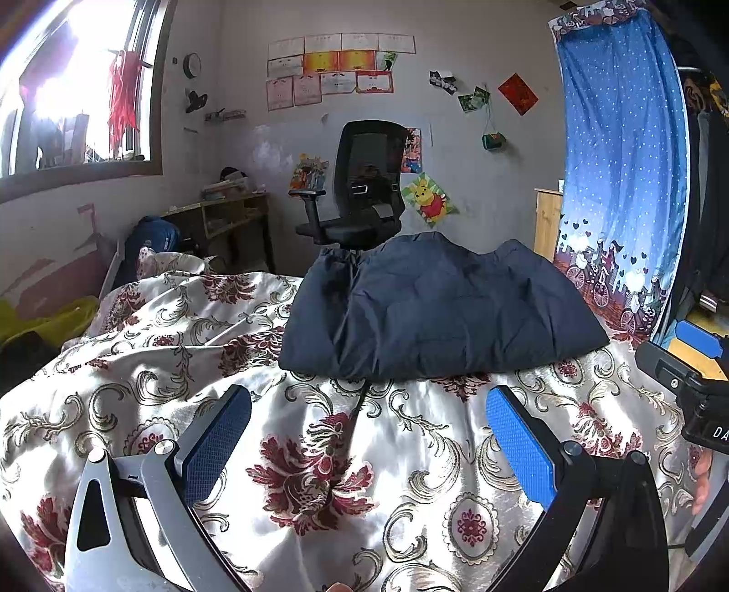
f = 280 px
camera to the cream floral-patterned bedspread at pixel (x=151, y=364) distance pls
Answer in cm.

27.9 cm

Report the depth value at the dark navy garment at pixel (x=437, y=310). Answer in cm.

36.4 cm

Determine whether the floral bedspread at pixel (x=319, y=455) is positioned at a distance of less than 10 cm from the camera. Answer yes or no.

no

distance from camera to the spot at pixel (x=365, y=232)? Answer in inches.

49.0 in

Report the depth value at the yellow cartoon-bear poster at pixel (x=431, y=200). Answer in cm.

199.0 cm

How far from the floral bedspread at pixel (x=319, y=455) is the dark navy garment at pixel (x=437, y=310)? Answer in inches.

9.2 in

